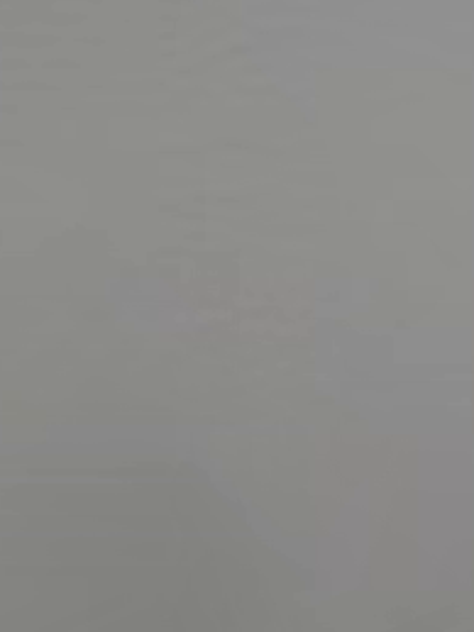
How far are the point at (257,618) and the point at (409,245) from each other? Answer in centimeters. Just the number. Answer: 11.2
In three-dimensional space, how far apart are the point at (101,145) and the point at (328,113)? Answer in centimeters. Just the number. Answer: 6.4
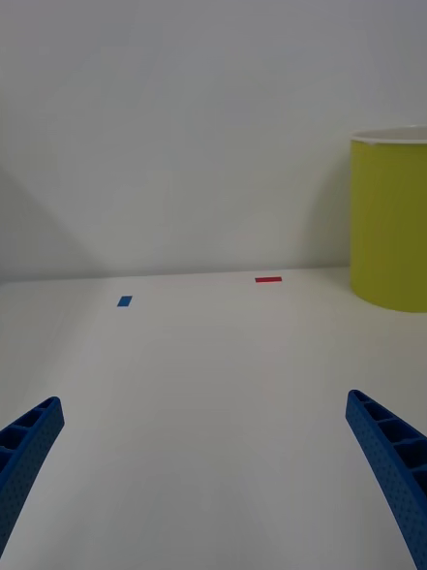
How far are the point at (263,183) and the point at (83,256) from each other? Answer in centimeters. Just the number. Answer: 35.3
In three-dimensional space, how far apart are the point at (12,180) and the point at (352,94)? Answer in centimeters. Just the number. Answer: 57.2
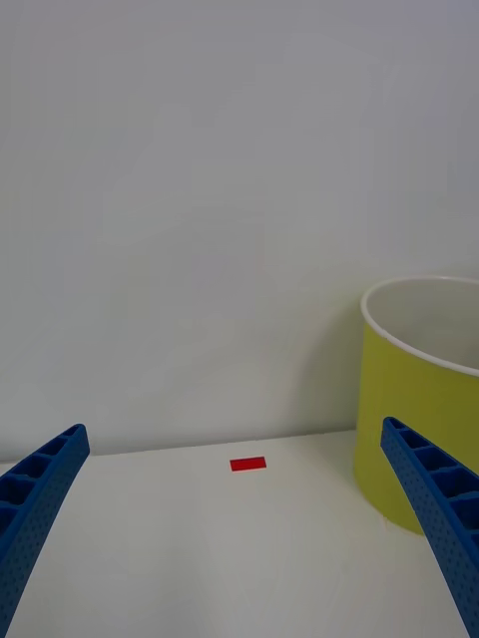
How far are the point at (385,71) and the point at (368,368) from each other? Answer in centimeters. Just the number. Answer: 28.6
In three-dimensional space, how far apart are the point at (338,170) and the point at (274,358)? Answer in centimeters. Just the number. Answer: 22.8
